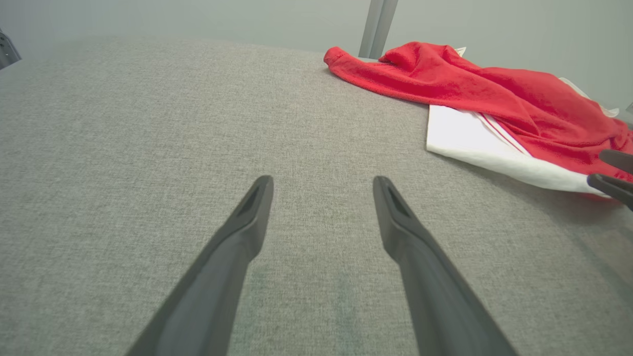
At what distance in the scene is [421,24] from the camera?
0.608 m

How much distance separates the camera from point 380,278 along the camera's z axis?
0.147m

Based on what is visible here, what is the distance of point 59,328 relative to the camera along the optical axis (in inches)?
4.21

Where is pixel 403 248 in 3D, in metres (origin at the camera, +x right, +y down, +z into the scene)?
(0.028, 0.022, 0.081)

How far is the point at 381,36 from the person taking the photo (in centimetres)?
61.8

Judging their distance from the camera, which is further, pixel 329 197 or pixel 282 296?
pixel 329 197

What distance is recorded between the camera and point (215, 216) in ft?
0.497

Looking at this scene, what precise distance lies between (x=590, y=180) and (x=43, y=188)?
15.06 inches

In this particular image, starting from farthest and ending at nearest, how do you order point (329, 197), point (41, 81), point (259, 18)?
point (259, 18) > point (41, 81) > point (329, 197)

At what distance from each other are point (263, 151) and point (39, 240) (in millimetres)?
138

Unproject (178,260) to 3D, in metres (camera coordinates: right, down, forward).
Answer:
(-0.073, 0.044, 0.133)

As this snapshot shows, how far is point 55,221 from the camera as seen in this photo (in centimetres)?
13.5

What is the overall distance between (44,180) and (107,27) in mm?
612

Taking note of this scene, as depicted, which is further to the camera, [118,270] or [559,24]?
[559,24]

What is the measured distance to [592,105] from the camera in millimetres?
246

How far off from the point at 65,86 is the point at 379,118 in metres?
0.294

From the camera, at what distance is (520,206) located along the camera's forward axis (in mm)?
196

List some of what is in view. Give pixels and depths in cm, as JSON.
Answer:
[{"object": "garment", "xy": [499, 102], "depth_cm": 25.9}]
